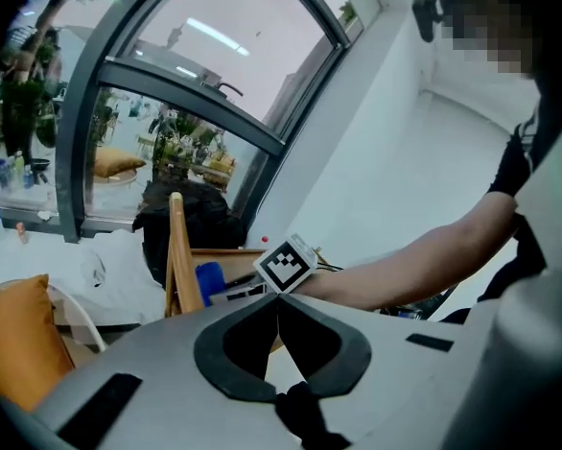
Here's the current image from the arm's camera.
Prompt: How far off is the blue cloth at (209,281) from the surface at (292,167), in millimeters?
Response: 651 millimeters

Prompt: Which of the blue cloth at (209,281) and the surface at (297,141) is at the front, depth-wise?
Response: the blue cloth at (209,281)

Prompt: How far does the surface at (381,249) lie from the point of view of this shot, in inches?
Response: 46.5 inches

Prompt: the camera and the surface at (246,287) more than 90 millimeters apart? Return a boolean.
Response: true

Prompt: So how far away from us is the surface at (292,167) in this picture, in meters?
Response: 0.712 meters

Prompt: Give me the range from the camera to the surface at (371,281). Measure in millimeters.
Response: 172 millimeters

